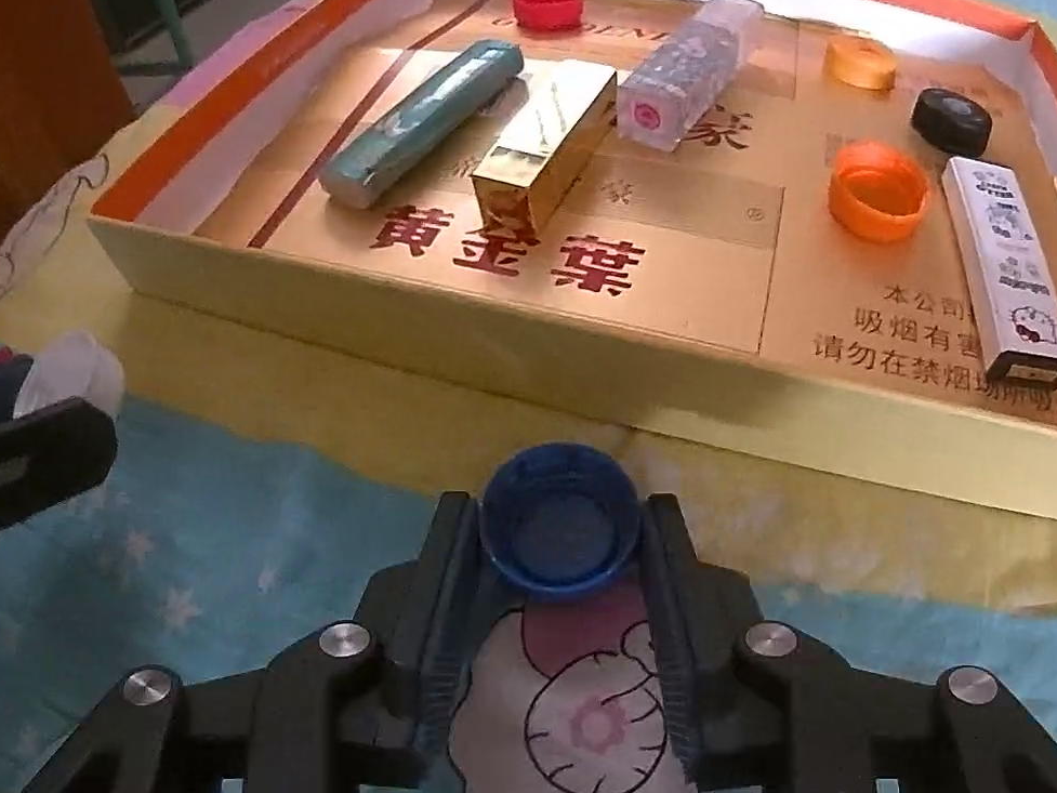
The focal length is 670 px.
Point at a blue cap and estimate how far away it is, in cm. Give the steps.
Pixel: (562, 519)
Edge pixels: (555, 442), (568, 600)
Size in the image = sqrt((568 - 555)^2 + (600 - 442)^2) = 159 px
Physical size ≈ 3.0 cm
Depth = focal length * physical size / size in the image = 670 * 3.0 / 159 = 12.6 cm
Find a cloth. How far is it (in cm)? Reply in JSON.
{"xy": [954, 637], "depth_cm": 10.7}
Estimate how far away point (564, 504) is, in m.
0.125
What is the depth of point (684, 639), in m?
0.084
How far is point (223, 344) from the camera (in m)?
0.165
